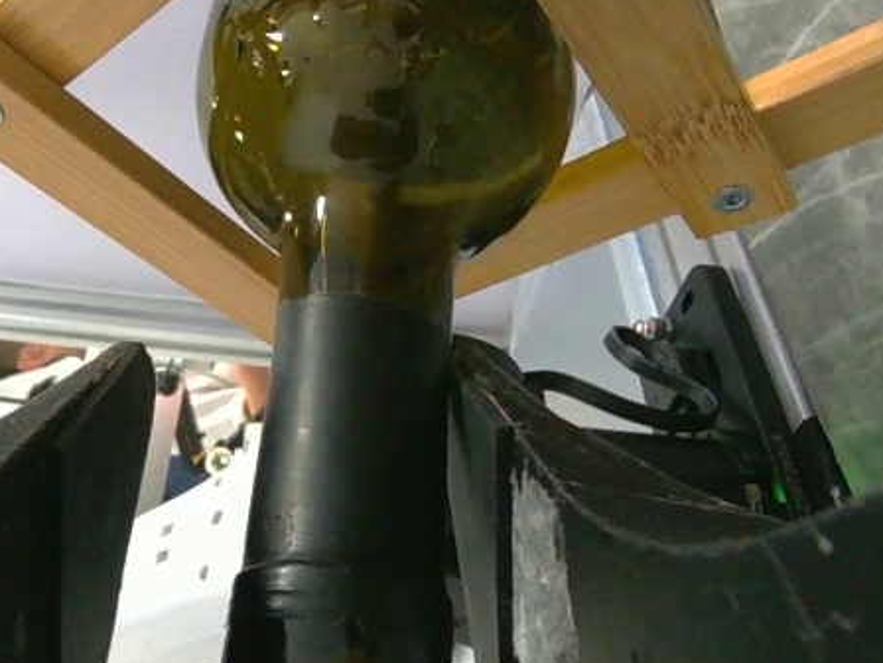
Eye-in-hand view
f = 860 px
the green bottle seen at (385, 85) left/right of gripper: Right
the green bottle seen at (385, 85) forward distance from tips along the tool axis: 2.3 cm
